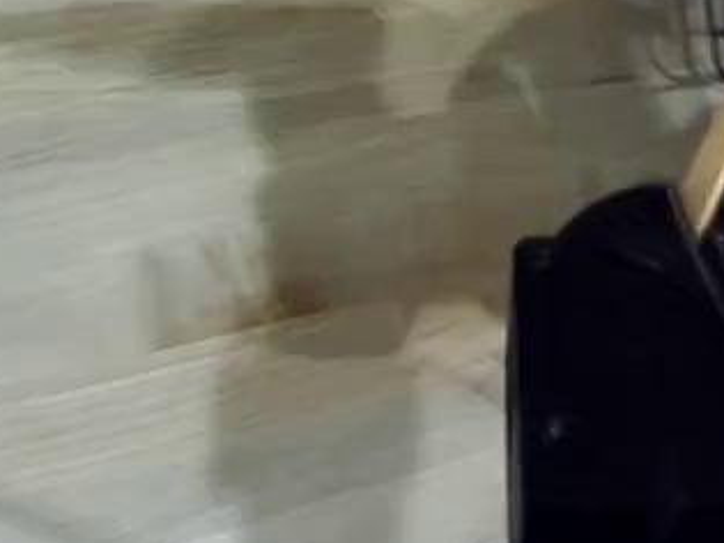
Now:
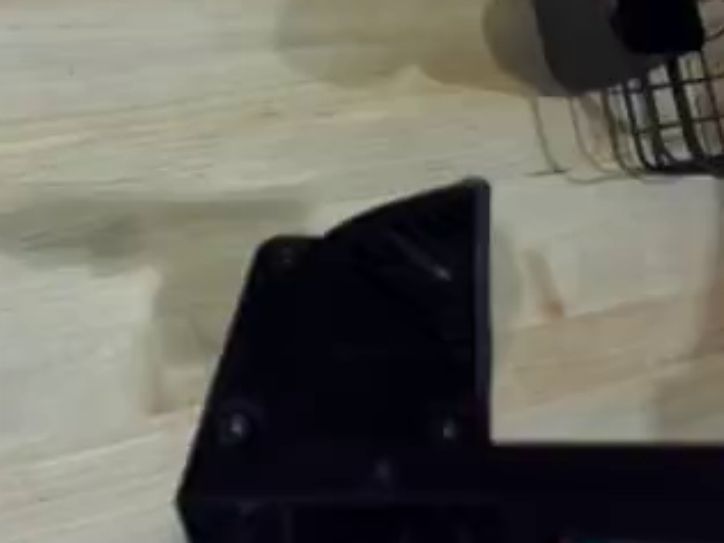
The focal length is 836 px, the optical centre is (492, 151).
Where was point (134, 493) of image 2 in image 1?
[140, 430]
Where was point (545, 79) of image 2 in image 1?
out of view
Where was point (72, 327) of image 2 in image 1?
[72, 255]
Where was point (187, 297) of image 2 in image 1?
[199, 222]
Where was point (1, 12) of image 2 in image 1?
out of view
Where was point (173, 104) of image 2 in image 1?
out of view
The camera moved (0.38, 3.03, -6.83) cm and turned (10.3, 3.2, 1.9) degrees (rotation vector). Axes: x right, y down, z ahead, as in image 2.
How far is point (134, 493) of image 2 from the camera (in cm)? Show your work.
Match in image 1: (140, 430)
Lens distortion: small
Corrected for the turn = (140, 430) rotated by (-10.3, -3.2, -1.9) degrees = (64, 634)
Disparity in y = 634 - 493 = 141 px
Pixels from centre = 634 - 151 = 483 px
Depth = (focal length * move down - pixels from centre * move ahead) / disparity = (836 * 3.03 - 483 * (-6.83)) / 141 = (2533.08 - (-3298.89)) / 141 = 5831.97 / 141 = 41.4 cm
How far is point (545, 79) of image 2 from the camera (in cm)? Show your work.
Match in image 1: out of view, so can't triangulate
Depth ~ 55.0 cm
